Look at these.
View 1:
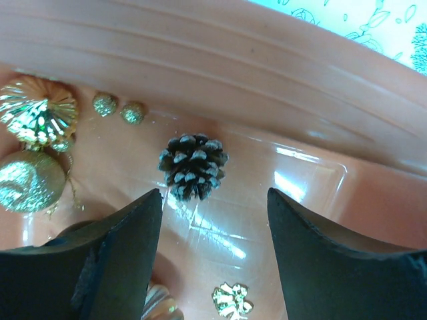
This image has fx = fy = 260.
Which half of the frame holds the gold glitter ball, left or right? left
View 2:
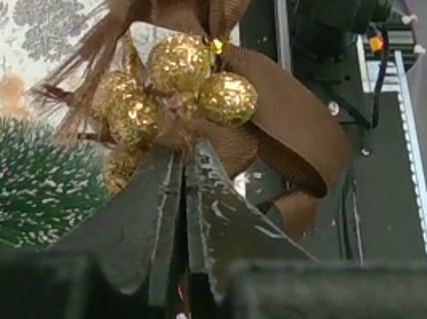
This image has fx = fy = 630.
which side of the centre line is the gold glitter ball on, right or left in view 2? left
